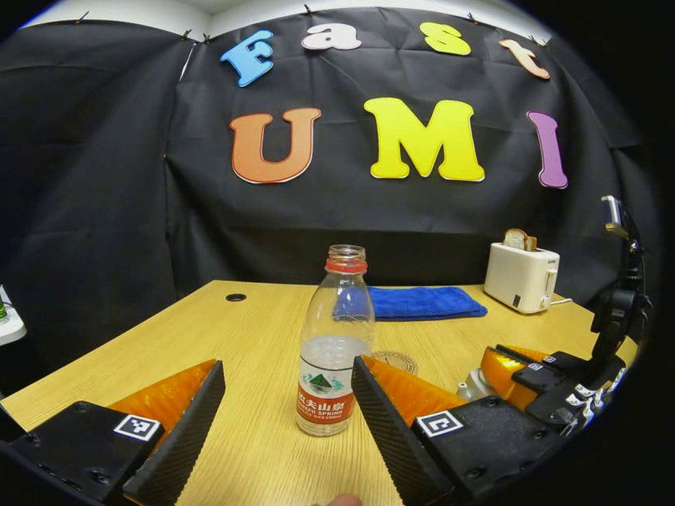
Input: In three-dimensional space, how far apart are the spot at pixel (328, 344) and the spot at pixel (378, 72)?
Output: They're about 85.1 cm apart.
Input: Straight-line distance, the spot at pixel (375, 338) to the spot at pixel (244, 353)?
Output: Estimated: 21.0 cm.
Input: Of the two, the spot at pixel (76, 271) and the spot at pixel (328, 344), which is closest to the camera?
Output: The spot at pixel (328, 344) is closer.
